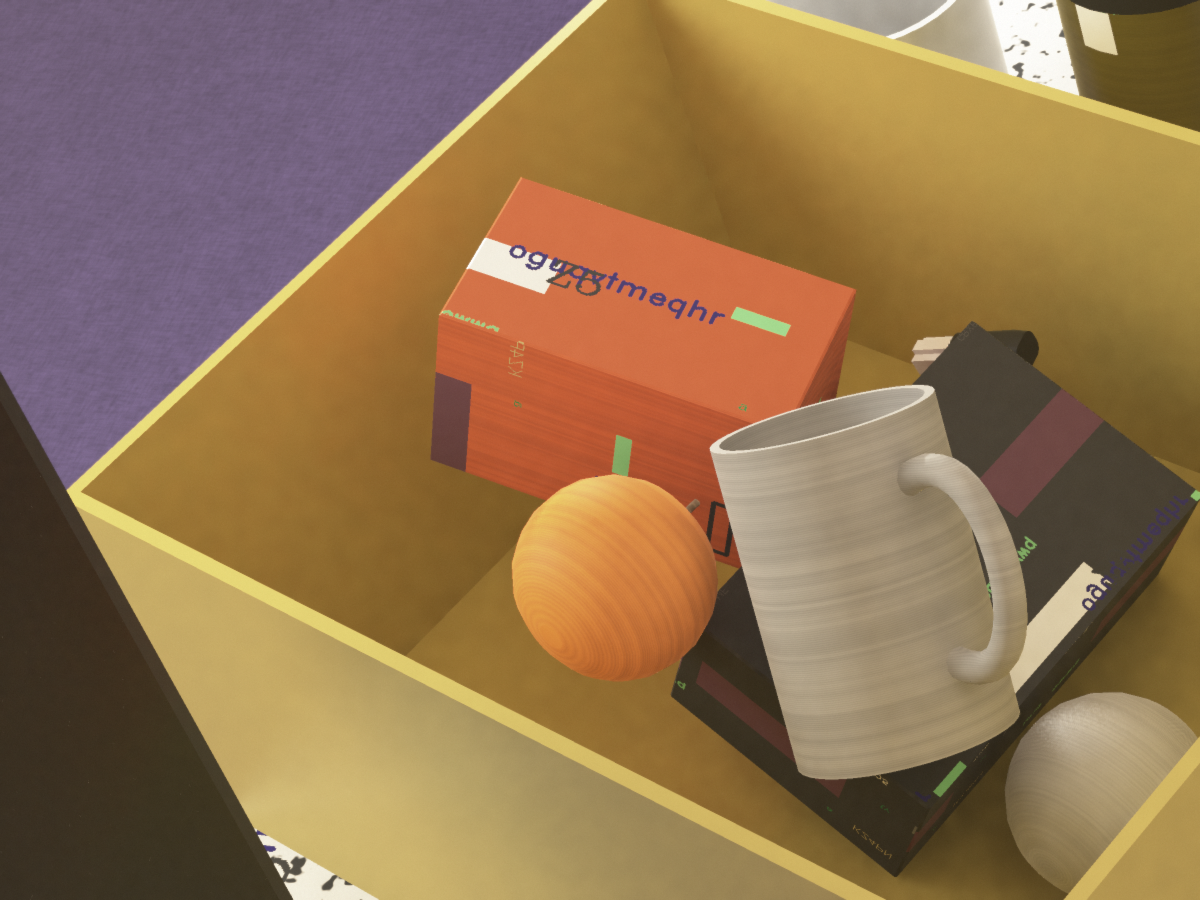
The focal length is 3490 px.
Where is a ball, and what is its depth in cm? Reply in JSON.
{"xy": [1088, 778], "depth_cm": 108.1}
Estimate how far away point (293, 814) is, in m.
1.218
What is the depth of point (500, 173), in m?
1.252
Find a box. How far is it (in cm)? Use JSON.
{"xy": [623, 352], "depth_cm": 113.6}
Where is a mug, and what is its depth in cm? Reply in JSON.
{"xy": [875, 581], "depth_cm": 103.6}
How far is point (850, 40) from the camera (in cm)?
120.8
